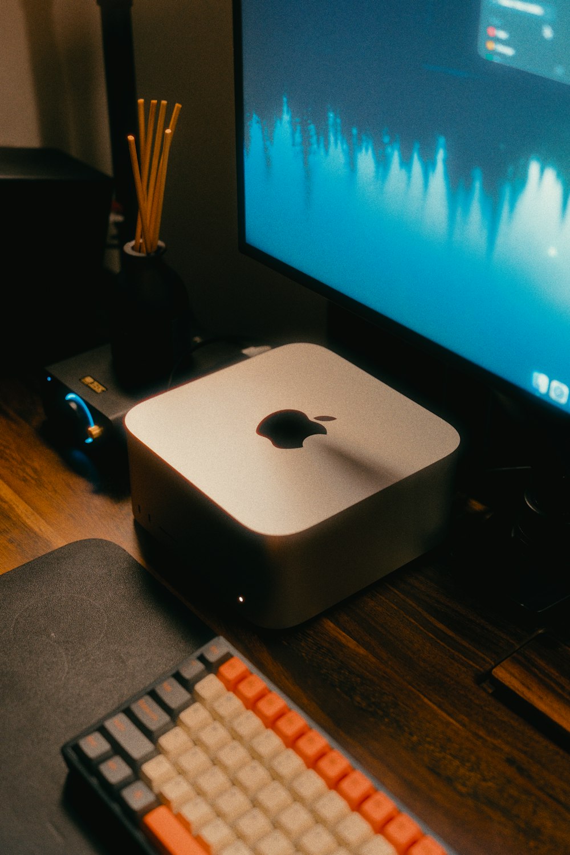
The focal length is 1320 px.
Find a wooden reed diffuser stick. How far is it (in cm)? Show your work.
Position in the image: (150, 172)
Endpoints: (145, 252), (155, 102)
Size in pixels = sqrt((155 - 145)**2 + (252 - 102)**2) = 150 px
Real size ~ 12.9 cm
Depth = focal length * real size / size in pixels = 1320 * 12.9 / 150 = 113.5 cm
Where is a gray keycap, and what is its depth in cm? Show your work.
Position in the image: (130, 739)
Endpoints: (110, 718), (149, 759)
Size in pixels = sqrt((149 - 110)**2 + (759 - 718)**2) = 57 px
Real size ~ 3.8 cm
Depth = focal length * real size / size in pixels = 1320 * 3.8 / 57 = 88.0 cm
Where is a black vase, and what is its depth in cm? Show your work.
Position in the image: (149, 320)
Endpoints: (147, 390), (159, 241)
Size in pixels = sqrt((159 - 147)**2 + (390 - 241)**2) = 149 px
Real size ~ 13.1 cm
Depth = focal length * real size / size in pixels = 1320 * 13.1 / 149 = 116.1 cm
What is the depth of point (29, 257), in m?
1.28
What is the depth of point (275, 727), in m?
0.89
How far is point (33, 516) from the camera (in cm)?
109.9
